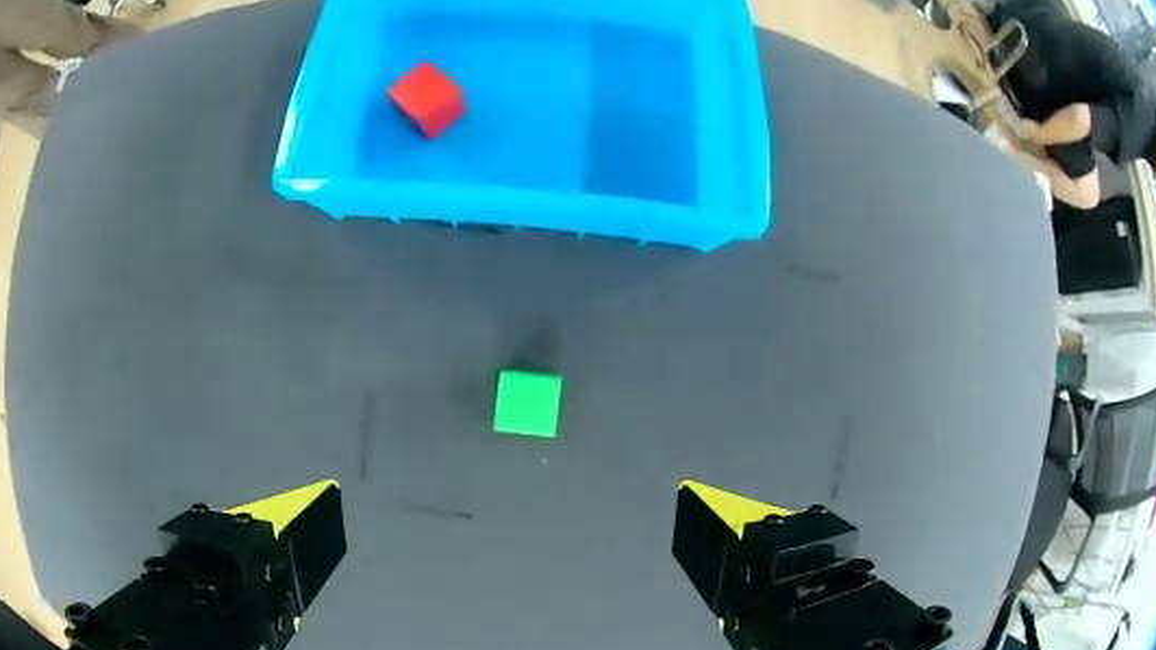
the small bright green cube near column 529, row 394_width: 1.2 inches
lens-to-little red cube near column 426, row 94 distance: 8.6 inches
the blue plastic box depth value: 9.8 inches
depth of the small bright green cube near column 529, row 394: 8.6 inches
